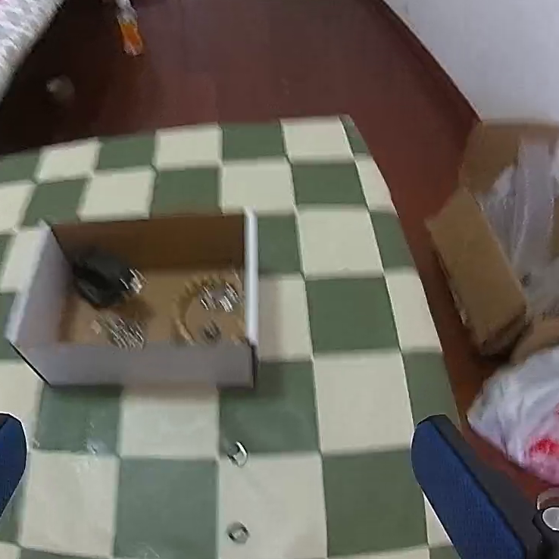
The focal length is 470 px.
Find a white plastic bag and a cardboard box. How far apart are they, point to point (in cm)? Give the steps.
White plastic bag: at (555, 410), depth ≈ 57.4 cm
Cardboard box: at (51, 325), depth ≈ 38.5 cm
Offset across the image ≈ 69.4 cm
Depth offset = 57.4 - 38.5 = 18.9 cm
Straight-line distance = √(offset across the image² + depth offset²) = √(69.4² + 18.9²) = 71.9 cm
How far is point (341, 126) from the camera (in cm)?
54.1
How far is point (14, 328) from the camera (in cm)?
32.6
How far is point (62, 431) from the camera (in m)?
0.350
